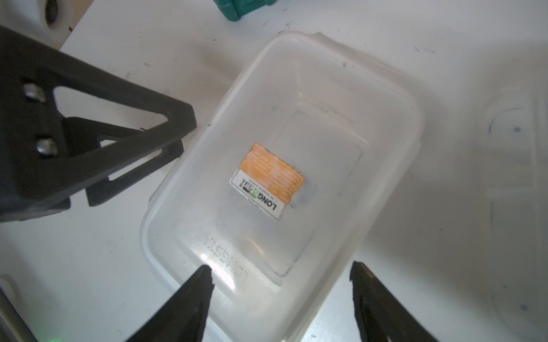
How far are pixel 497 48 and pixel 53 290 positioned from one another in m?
0.536

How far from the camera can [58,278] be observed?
0.223 meters

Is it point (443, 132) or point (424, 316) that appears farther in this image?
point (443, 132)

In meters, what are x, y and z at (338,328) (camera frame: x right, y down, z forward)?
(0.053, 0.129, 0.165)

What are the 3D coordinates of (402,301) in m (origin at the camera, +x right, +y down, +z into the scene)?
(0.104, 0.105, 0.161)

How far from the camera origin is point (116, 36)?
280 millimetres

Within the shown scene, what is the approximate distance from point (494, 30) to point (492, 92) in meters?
0.066

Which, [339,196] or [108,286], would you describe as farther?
[108,286]

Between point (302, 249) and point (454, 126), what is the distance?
0.592 feet

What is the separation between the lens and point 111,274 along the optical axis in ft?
0.693

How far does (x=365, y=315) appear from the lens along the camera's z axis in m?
0.084

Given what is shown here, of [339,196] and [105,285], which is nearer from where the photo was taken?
[339,196]

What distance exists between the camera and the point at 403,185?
7.03 inches

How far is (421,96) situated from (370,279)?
187 millimetres

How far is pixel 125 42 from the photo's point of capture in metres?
0.274

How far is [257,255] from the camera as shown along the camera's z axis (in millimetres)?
186

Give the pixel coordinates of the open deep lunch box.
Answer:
(326, 103)

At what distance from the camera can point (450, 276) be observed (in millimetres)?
159
